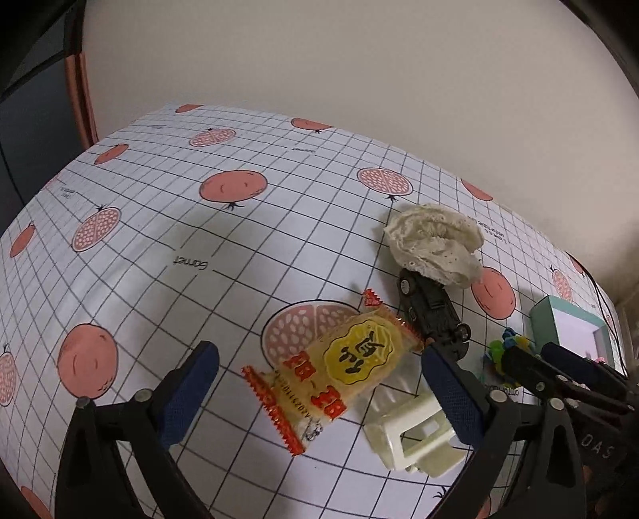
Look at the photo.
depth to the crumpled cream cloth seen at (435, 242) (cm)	16.1
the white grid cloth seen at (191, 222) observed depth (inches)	7.7
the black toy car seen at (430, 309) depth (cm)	14.9
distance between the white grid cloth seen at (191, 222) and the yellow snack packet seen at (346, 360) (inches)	6.8
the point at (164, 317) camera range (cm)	14.4
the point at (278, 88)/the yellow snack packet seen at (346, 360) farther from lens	point at (278, 88)
